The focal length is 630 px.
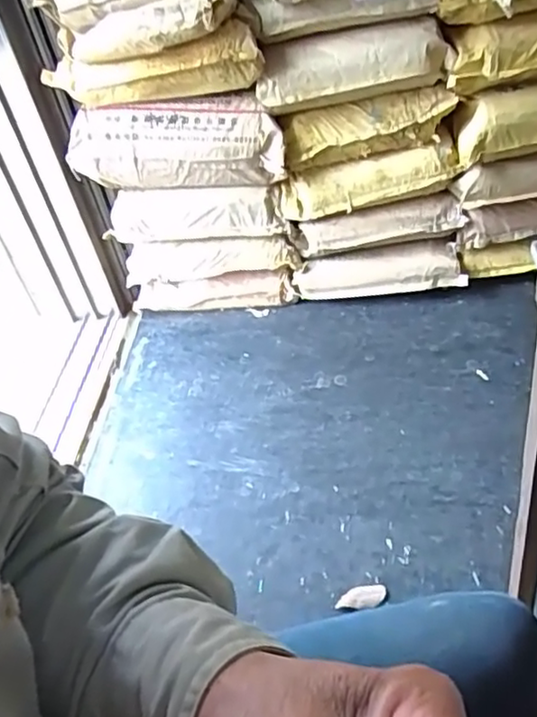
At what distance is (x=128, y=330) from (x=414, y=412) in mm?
770

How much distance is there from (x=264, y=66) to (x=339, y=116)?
201 mm

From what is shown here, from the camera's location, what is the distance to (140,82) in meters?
1.248

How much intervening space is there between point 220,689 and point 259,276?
1395 millimetres

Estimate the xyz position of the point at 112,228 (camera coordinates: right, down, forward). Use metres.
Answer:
(-0.363, -0.306, 1.495)

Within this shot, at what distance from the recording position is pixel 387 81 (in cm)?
124.4

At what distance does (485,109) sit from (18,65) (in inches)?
37.70

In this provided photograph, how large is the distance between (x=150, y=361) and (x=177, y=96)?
627 millimetres

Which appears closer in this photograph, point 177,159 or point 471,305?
point 177,159

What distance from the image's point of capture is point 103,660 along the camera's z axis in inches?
10.62

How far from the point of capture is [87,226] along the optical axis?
151.0 centimetres

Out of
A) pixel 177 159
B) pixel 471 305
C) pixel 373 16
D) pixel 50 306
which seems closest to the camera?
pixel 373 16

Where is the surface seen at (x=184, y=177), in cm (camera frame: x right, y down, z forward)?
(-18.7, -40.6, 140.4)

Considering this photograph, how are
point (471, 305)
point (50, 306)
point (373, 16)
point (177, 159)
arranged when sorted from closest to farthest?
1. point (373, 16)
2. point (177, 159)
3. point (471, 305)
4. point (50, 306)

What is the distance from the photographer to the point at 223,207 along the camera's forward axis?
57.03 inches

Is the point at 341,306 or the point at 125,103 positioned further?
the point at 341,306

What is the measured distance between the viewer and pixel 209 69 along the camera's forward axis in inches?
48.37

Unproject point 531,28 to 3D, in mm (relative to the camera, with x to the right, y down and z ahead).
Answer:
(524, -659, 1169)

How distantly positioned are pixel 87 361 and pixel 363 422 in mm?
790

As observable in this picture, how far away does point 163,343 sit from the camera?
1611 mm

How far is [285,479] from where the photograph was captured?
126.0 centimetres

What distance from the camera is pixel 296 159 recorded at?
1366 mm

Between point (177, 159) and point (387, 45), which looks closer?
point (387, 45)
